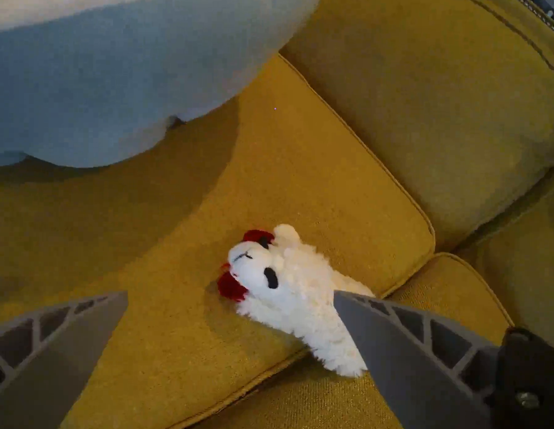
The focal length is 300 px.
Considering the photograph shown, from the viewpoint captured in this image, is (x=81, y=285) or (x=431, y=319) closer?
(x=431, y=319)

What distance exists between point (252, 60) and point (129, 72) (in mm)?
80

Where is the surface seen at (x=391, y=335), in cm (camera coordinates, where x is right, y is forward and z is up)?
(3.1, 8.0, -3.2)

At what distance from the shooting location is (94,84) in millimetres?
130

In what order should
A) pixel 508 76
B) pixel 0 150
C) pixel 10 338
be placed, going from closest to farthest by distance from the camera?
pixel 10 338 → pixel 0 150 → pixel 508 76

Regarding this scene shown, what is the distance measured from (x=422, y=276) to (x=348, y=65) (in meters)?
0.318

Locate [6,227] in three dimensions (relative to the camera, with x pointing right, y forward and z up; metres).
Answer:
(-0.225, 0.209, -0.011)

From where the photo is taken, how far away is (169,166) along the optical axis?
29.0 centimetres

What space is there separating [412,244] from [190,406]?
0.296 m

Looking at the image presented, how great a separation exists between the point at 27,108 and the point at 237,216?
0.645ft

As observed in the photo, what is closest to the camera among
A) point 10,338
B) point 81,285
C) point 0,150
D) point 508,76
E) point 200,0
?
point 10,338

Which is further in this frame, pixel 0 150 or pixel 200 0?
pixel 0 150

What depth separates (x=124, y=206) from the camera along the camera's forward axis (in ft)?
0.836

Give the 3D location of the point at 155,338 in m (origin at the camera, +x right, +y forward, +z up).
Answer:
(-0.093, 0.222, -0.098)

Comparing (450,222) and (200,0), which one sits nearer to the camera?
(200,0)

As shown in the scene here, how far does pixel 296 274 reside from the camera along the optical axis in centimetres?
21.4

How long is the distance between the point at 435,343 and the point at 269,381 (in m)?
0.234

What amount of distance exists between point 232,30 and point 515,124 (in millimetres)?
389

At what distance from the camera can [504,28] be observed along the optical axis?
14.06 inches

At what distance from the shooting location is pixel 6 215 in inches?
8.38

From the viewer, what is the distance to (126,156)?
0.814 ft

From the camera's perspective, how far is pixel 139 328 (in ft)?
0.719

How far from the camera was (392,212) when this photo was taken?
1.235ft
